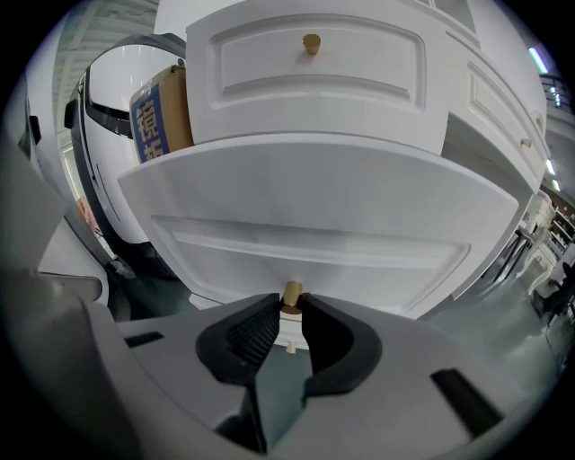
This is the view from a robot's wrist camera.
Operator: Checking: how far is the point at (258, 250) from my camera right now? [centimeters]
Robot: 10.8
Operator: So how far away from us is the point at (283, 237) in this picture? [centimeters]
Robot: 10.0
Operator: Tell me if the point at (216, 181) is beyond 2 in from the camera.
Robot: yes
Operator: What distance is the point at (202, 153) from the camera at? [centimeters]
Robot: 7.1
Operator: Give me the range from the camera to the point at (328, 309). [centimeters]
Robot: 7.7
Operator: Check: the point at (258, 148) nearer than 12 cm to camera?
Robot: yes
